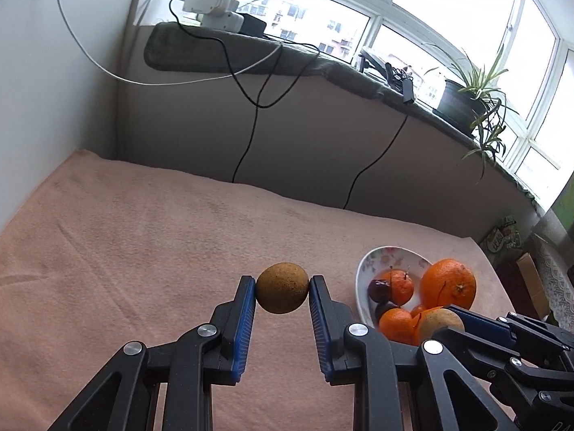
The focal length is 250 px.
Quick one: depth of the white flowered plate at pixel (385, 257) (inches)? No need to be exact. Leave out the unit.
11
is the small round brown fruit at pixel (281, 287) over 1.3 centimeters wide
yep
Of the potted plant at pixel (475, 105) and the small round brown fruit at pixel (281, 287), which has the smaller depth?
small round brown fruit
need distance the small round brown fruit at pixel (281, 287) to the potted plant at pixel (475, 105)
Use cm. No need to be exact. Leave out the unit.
62
